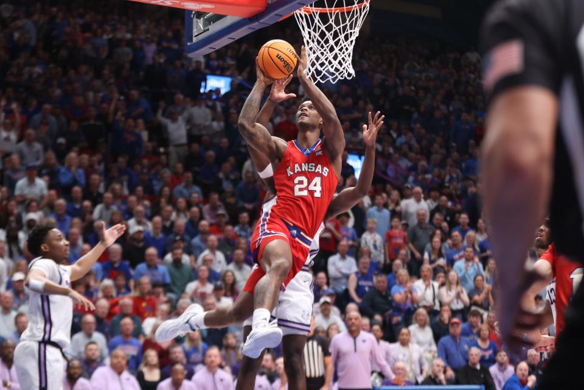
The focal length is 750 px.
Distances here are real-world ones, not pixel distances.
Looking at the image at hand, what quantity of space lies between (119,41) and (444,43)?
12.2 meters

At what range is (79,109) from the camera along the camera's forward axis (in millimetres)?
14672

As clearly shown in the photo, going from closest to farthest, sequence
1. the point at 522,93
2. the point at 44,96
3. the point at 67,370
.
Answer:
the point at 522,93
the point at 67,370
the point at 44,96

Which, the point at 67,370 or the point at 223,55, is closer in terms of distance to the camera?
the point at 67,370

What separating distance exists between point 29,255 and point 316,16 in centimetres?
602

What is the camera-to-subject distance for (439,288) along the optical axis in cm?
1327

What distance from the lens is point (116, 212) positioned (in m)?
12.2

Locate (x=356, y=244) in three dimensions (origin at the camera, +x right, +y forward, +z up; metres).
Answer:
(1.23, 14.25, -0.94)

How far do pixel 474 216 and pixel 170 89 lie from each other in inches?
292

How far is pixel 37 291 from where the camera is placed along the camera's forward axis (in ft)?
22.2

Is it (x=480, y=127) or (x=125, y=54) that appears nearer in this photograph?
(x=125, y=54)

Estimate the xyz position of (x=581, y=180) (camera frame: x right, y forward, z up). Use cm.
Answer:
(67, 173, 3)

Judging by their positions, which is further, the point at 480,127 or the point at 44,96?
the point at 480,127

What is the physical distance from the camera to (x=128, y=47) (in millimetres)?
16750

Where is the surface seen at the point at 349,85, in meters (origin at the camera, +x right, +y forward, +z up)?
(1.50, 19.47, 2.85)

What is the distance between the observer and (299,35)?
2148 centimetres

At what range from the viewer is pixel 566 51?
1692 millimetres

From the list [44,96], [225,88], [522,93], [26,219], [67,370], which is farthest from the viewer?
[225,88]

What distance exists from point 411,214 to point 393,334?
130 inches

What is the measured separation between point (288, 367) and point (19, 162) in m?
8.69

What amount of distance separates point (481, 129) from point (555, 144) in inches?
753

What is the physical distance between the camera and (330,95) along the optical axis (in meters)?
18.4

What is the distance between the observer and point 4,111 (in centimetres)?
1395
